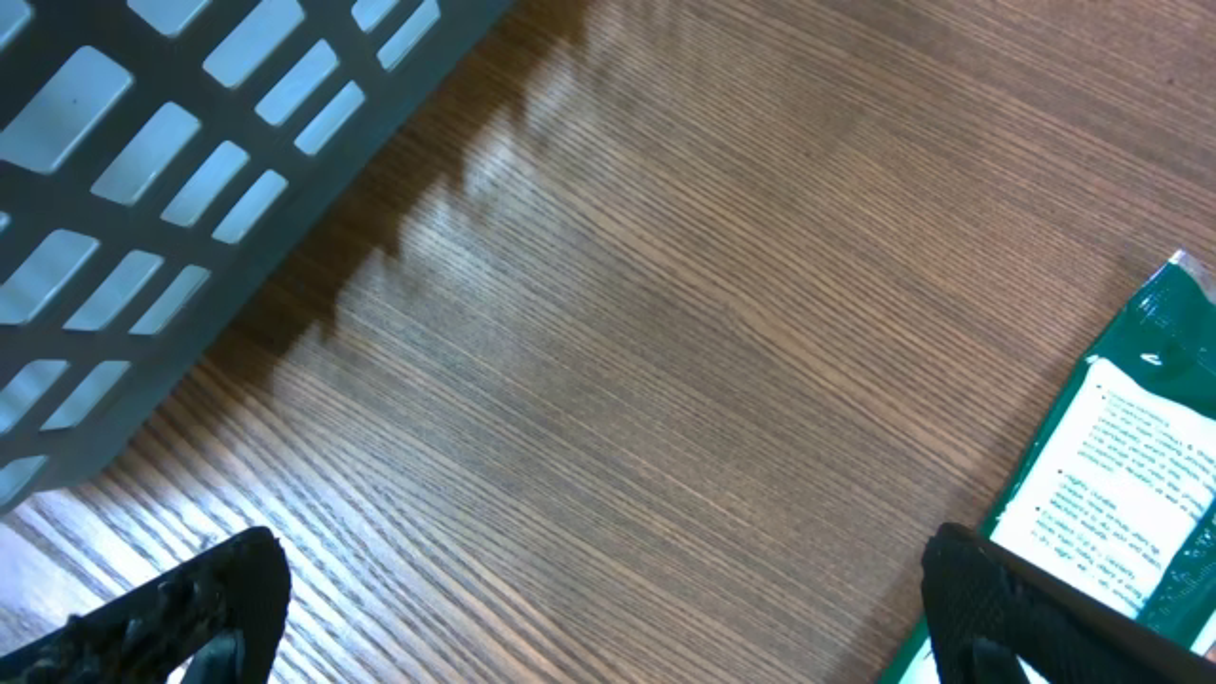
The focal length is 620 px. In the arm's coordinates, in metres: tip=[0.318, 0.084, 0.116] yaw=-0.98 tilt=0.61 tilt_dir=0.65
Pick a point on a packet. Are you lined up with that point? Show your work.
Packet: at (1104, 512)
Going straight down, the gripper lands at: (620, 491)
Offset right in the picture ≈ 0.160 m
Offset up in the picture ≈ -0.004 m
Picture right, in the arm's axes = (cos(yaw), sin(yaw)) = (cos(-0.98), sin(-0.98)) = (0.557, -0.830)
Picture up, in the arm's axes = (-sin(yaw), cos(yaw)) = (0.830, 0.557)
Move = offset right × picture right + offset up × picture up = 0.160 × (0.557, -0.830) + (-0.004) × (0.830, 0.557) = (0.086, -0.135) m
Goal = tip + move = (0.318, 0.084) + (0.086, -0.135) = (0.404, -0.051) m
Length of the move = √(0.086² + (-0.135)²) = 0.160 m
Lined up (within 0.02 m)? 0.160 ≥ 0.02, so no
